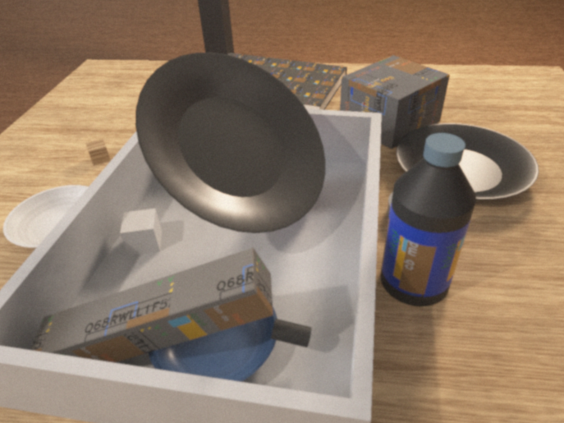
What's the distance from my viewpoint to the plate at (x=230, y=142)? [centimetres] 47.9 cm
Depth of the cube at (x=98, y=152) from the viewer? [centimetres] 63.1 cm
Is point (x=523, y=314) further back in the scene than the box at (x=396, y=95)? no
What distance separates point (x=271, y=401) from the camera? [centimetres] 28.7 cm
Give me the depth of point (x=145, y=232). [centimetres] 47.8 cm
Which one is deeper in the image, point (x=335, y=200) or point (x=169, y=98)? point (x=335, y=200)
What is the depth value of point (x=280, y=411)? [centimetres] 28.9 cm
